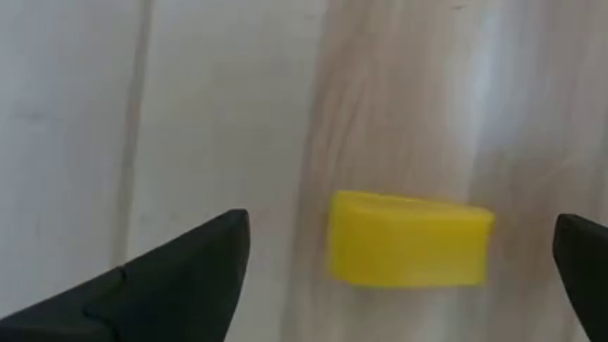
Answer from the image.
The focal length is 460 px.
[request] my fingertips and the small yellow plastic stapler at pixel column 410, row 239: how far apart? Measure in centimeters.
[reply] 0.7
